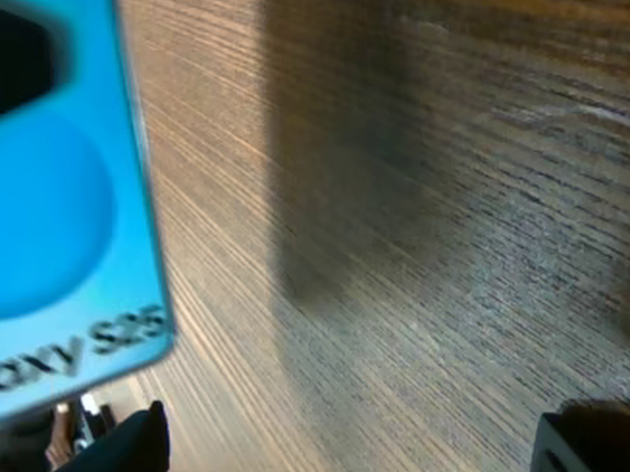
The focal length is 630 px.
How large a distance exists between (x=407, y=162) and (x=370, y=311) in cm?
3.6

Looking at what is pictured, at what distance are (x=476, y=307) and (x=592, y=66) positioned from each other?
0.04 metres

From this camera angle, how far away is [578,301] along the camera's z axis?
0.278 ft

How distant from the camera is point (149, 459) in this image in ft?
0.29

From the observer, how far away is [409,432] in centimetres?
13.0

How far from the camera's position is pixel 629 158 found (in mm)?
73

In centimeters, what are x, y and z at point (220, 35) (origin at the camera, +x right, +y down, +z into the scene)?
(-2.5, -5.5, 17.0)

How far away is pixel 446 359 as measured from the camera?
114mm

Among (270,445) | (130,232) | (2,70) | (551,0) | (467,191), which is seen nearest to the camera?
(551,0)

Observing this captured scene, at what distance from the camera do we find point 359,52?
4.57 inches

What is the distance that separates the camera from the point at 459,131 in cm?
9.8

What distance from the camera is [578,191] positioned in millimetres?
81

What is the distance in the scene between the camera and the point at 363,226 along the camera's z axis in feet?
0.42

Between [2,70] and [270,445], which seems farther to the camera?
[270,445]

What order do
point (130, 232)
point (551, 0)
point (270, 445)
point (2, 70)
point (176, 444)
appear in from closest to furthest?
point (551, 0)
point (2, 70)
point (130, 232)
point (270, 445)
point (176, 444)

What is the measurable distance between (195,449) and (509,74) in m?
0.25

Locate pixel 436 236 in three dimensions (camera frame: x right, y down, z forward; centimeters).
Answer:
(2.1, 0.0, 10.8)

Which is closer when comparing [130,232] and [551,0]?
[551,0]

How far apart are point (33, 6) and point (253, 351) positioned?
116 millimetres

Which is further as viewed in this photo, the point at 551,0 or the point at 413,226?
the point at 413,226

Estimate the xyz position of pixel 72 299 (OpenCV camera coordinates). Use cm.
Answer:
(-5.4, 1.4, 14.4)

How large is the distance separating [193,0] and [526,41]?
0.12 m
